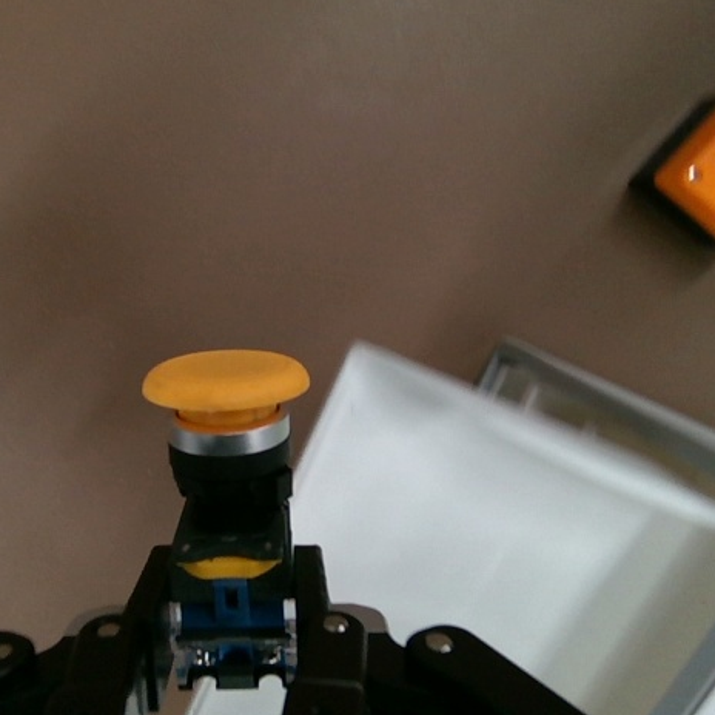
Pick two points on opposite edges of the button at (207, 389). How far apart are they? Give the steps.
Actual span ≈ 4.2 cm
Edges: (142, 389), (307, 389)
Span in the image = 307 − 142 = 165 px
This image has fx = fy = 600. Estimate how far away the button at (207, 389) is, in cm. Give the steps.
Depth = focal length × actual span ÷ span in the image = 600 × 4.2 ÷ 165 = 15.3 cm
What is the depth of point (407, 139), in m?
0.417
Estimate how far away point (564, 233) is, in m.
0.426
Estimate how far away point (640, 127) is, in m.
0.406
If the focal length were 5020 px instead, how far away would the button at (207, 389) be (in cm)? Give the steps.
Depth = focal length × actual span ÷ span in the image = 5020 × 4.2 ÷ 165 = 127.8 cm
